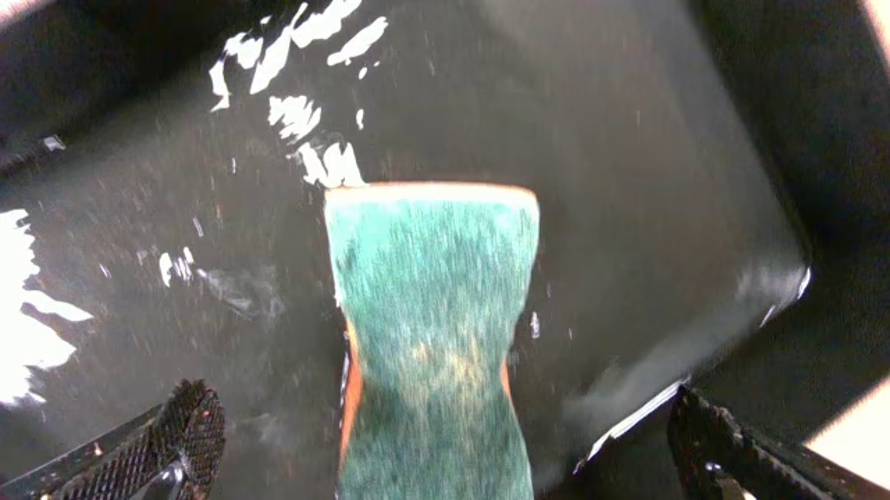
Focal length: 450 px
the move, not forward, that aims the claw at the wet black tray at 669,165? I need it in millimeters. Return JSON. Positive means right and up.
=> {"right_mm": 76, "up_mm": 32}
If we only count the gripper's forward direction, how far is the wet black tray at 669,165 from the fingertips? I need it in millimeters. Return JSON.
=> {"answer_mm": 78}
